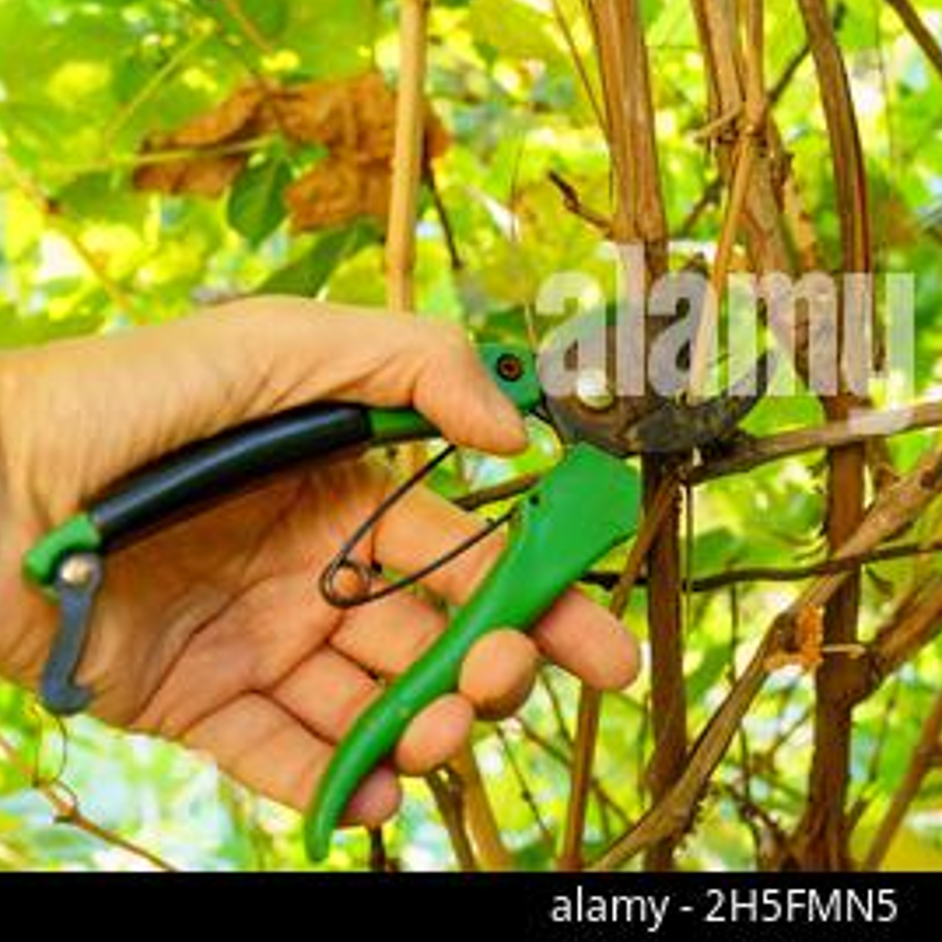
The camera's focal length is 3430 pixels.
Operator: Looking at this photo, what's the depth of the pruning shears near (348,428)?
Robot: About 88.5 cm.
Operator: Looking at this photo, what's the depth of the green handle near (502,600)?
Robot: About 89.1 cm.
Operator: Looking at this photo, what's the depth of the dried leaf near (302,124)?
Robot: About 110.9 cm.
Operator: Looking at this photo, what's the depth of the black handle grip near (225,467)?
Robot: About 86.4 cm.
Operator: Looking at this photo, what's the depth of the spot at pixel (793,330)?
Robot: About 93.1 cm.
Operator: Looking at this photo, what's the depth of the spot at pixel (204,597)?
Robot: About 96.2 cm.
